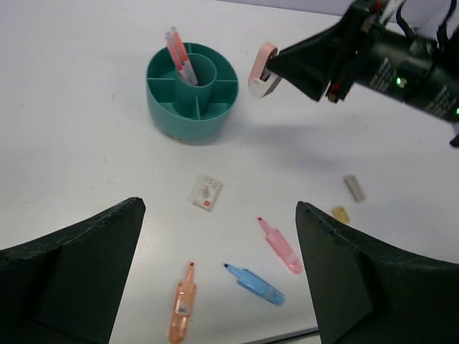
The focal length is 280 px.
Must the end effector translate rightward to align with the pink marker at pixel (x=275, y=238)? Answer yes or no. -> yes
Which direction and how far sideways to align the fingertips with the white eraser at pixel (x=204, y=200) in centimeters? Digits only. Use signs: + is right. -> -3.7
How much farther forward along the tool axis is the pink marker at pixel (x=275, y=238) than the fingertips in centimeters? Digits only. -> 14.3
Suppose you drive the end effector forward by 10 cm. Would you still come up short of the white eraser at pixel (x=204, y=200)? Answer yes or no. -> yes
